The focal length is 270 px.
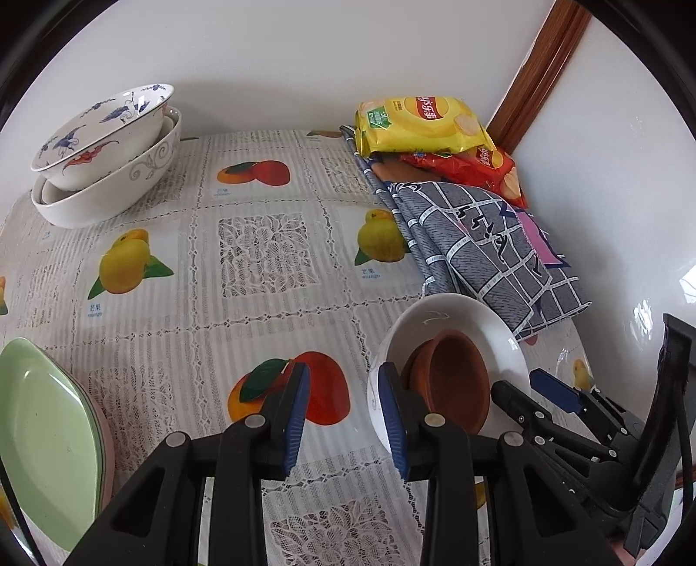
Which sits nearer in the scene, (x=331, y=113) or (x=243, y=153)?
(x=243, y=153)

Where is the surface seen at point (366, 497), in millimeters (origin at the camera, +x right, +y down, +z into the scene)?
(16, 133, 148)

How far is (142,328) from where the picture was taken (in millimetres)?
160

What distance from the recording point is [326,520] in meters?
0.133

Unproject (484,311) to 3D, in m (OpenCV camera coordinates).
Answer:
(0.100, 0.006, 0.173)

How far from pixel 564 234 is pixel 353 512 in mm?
570

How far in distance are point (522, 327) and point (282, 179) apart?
10.92 inches

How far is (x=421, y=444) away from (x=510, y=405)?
0.384 ft

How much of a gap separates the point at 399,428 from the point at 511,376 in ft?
0.451

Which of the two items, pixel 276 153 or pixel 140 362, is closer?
pixel 140 362

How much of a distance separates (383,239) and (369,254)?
0.026m

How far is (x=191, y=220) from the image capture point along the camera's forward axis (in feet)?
0.695

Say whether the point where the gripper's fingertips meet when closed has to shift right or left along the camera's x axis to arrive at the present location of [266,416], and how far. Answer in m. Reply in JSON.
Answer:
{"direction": "left", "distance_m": 0.026}

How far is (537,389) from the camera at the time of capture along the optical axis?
17.8 cm

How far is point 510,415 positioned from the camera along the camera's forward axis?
0.472 feet

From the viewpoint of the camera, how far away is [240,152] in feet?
0.927

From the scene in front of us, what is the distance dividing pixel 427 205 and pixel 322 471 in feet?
0.770

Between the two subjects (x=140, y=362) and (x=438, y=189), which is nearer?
(x=140, y=362)

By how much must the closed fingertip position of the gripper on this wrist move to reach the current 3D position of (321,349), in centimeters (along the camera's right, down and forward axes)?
(-1.6, -0.1, 6.2)

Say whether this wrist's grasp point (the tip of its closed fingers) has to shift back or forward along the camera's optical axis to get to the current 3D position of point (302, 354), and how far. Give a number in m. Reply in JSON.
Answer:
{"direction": "forward", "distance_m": 0.057}

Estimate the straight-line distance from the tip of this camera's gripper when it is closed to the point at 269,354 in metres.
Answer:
0.072

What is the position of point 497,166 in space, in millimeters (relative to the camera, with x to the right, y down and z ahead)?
(230, -204, 315)

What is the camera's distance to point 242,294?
0.196 metres

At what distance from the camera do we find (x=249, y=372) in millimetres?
171

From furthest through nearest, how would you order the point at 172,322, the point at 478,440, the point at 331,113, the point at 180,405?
1. the point at 331,113
2. the point at 172,322
3. the point at 180,405
4. the point at 478,440

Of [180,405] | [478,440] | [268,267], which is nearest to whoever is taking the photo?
[478,440]

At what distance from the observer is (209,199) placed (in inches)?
9.07
